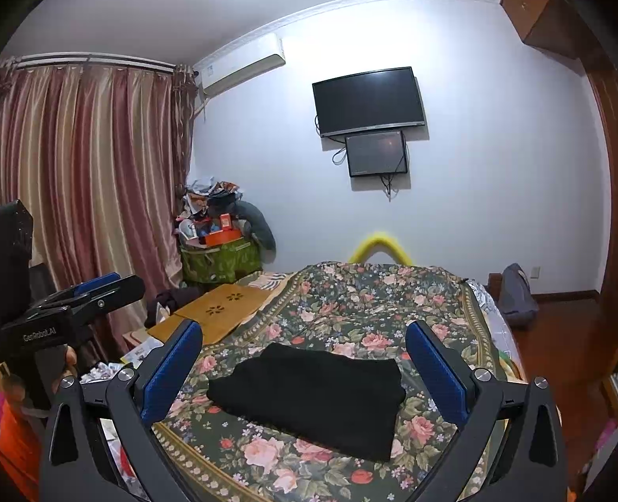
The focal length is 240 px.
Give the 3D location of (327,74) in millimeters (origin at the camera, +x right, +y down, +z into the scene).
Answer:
(146, -1327, 1477)

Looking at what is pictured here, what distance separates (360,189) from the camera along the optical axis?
1653 millimetres

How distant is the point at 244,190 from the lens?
204.1 cm

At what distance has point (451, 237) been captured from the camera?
1.473m

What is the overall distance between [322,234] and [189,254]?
1095 mm

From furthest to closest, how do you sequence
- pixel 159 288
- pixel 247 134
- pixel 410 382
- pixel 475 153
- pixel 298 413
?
pixel 247 134
pixel 159 288
pixel 475 153
pixel 410 382
pixel 298 413

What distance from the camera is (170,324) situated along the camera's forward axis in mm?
839

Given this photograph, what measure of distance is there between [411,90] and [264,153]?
1236mm

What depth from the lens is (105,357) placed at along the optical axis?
1183 mm

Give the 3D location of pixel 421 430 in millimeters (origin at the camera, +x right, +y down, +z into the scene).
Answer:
(178, 277, 273)

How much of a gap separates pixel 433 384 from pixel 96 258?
6.072 ft

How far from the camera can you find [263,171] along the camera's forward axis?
192.3cm

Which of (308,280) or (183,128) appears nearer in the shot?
(308,280)

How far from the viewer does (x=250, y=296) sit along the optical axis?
1.067 meters

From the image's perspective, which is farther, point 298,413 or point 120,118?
point 120,118

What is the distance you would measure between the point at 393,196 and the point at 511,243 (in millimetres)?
955

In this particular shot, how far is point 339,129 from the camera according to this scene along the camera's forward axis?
151.1cm

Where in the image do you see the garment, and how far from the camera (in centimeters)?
[309, 396], 33.1 centimeters
